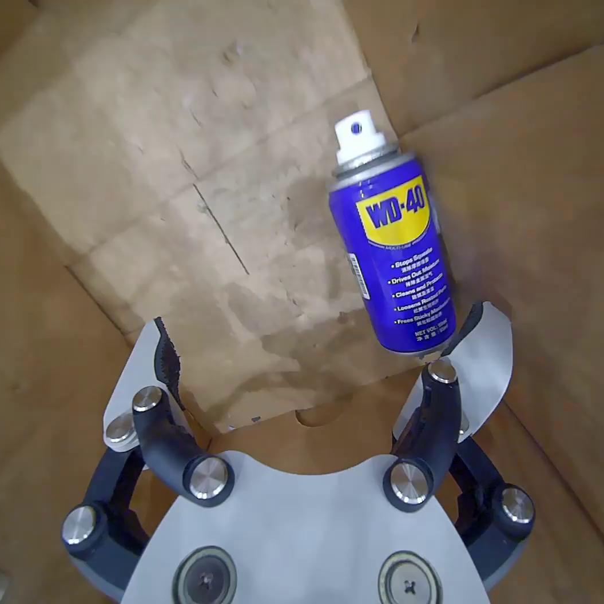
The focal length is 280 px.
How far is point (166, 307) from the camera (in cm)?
19.0
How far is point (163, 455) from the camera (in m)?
0.06
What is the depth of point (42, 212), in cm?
16.3
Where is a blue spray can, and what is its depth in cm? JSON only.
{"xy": [395, 251], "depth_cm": 12.0}
